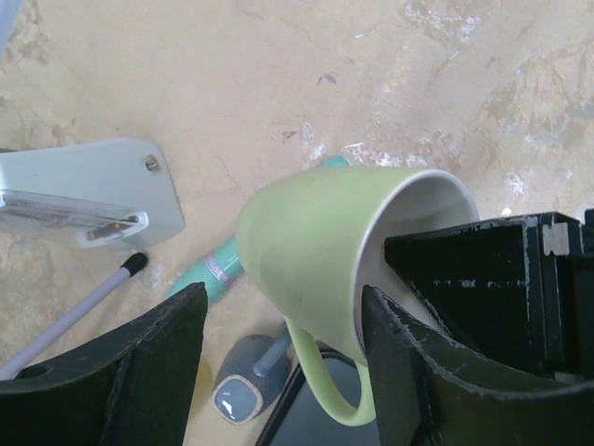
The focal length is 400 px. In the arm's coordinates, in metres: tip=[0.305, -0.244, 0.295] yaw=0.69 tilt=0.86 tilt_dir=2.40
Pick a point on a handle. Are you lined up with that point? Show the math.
Handle: at (349, 415)
Spot straight below the gripper: (291, 285)
Error right in the picture ≈ 0.024 m
Error up in the picture ≈ -0.060 m
Picture right, in the arm's axes = (cos(yaw), sin(yaw)) = (cos(0.69), sin(0.69)) = (0.771, 0.637)
Picture up, in the arm's axes = (-sin(yaw), cos(yaw)) = (-0.637, 0.771)
Move = error right × picture right + error up × picture up = 0.024 × (0.771, 0.637) + (-0.060) × (-0.637, 0.771) = (0.057, -0.031) m
Goal = tip + move = (0.305, -0.244) + (0.057, -0.031) = (0.362, -0.275) m
Length of the move = √(0.057² + (-0.031)²) = 0.065 m
Lined up (within 0.02 m)? 0.065 ≥ 0.02, so no
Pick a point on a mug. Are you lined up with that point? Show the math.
Mug: at (319, 218)
Spot straight below the gripper: (291, 285)
Error right in the picture ≈ 0.012 m
Error up in the picture ≈ 0.027 m
Picture right, in the arm's axes = (cos(yaw), sin(yaw)) = (cos(0.69), sin(0.69)) = (0.771, 0.637)
Picture up, in the arm's axes = (-sin(yaw), cos(yaw)) = (-0.637, 0.771)
Move = error right × picture right + error up × picture up = 0.012 × (0.771, 0.637) + 0.027 × (-0.637, 0.771) = (-0.008, 0.028) m
Goal = tip + move = (0.305, -0.244) + (-0.008, 0.028) = (0.297, -0.216) m
Length of the move = √((-0.008)² + 0.028²) = 0.029 m
Lined up (within 0.02 m)? 0.029 ≥ 0.02, so no
